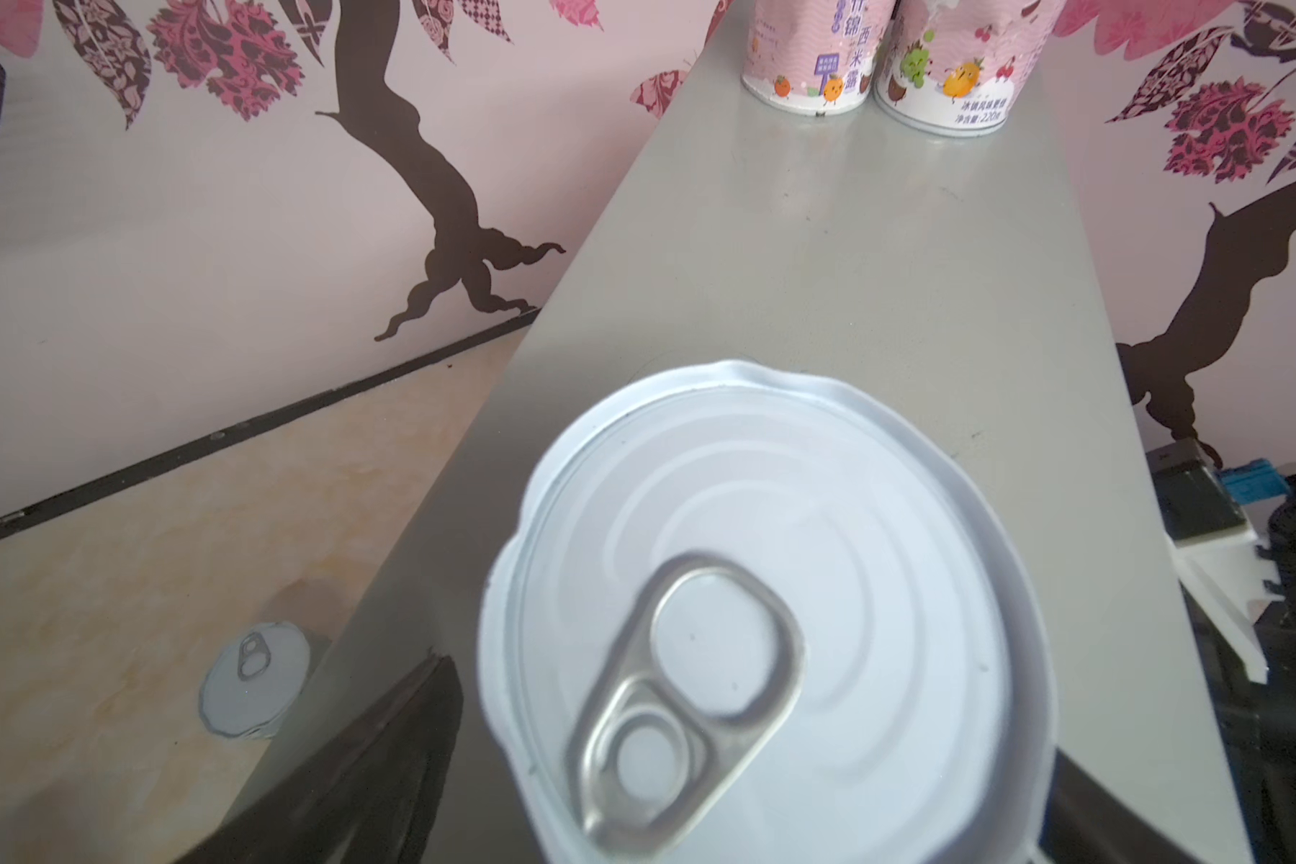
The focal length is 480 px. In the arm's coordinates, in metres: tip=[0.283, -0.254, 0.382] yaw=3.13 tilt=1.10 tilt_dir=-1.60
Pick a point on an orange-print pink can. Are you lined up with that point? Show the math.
Orange-print pink can: at (815, 40)
Spot straight below the gripper: (674, 708)
Gap right in the image ≈ 0.069 m
Gap up in the image ≈ 0.263 m
Image right, in the arm's axes = (cos(yaw), sin(yaw)) = (cos(3.13), sin(3.13)) = (-1.000, 0.012)
Image up, in the arm's axes = (-sin(yaw), cos(yaw)) = (-0.012, -1.000)
Move = gap right × image right + gap up × image up = 0.069 × (-1.000, 0.012) + 0.263 × (-0.012, -1.000) = (-0.072, -0.262) m
Goal = tip + move = (0.283, -0.254) + (-0.072, -0.262) = (0.211, -0.516) m
Distance to move = √((-0.072)² + (-0.262)²) = 0.272 m
Lined up (within 0.02 m)? 0.272 ≥ 0.02, so no
